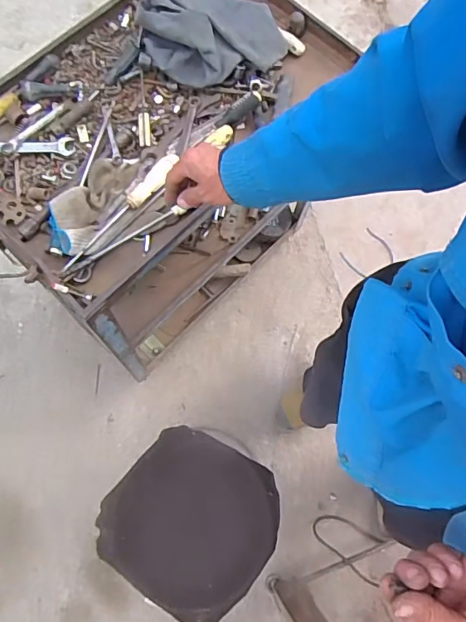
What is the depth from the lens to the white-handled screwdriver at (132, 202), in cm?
73.9
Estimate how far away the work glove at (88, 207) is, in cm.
74.0
